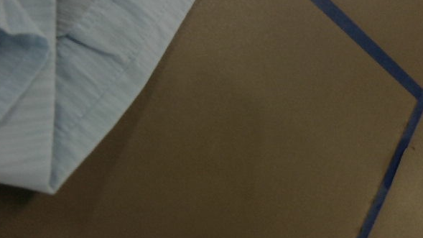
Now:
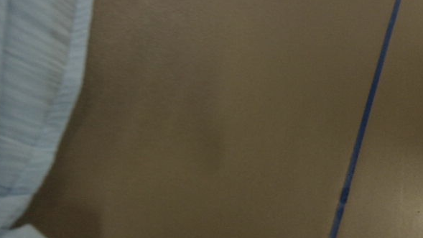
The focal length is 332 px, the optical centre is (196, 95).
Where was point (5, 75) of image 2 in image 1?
out of view
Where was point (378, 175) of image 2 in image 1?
out of view
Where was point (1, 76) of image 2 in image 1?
out of view
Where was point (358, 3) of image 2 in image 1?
out of view
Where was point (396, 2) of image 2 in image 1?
out of view
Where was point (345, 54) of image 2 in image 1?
out of view
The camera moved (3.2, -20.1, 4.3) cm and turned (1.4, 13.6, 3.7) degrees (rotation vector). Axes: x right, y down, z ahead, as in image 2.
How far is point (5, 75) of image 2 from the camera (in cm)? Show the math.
Match in image 1: out of view, so can't triangulate
Depth by eye ~ 13.7 cm
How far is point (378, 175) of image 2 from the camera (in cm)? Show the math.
Match in image 1: out of view, so can't triangulate
Depth by eye ~ 31.7 cm
